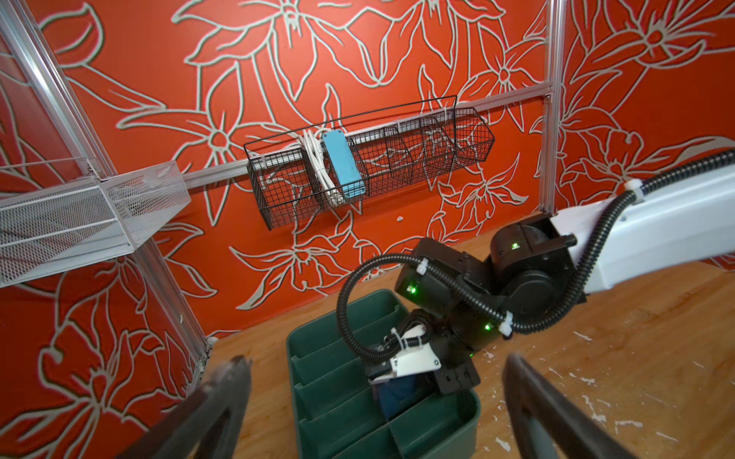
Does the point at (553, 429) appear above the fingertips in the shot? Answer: no
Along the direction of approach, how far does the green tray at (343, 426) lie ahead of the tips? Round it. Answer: 16 centimetres
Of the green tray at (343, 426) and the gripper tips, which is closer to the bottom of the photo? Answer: the green tray at (343, 426)
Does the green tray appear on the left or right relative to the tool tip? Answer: left
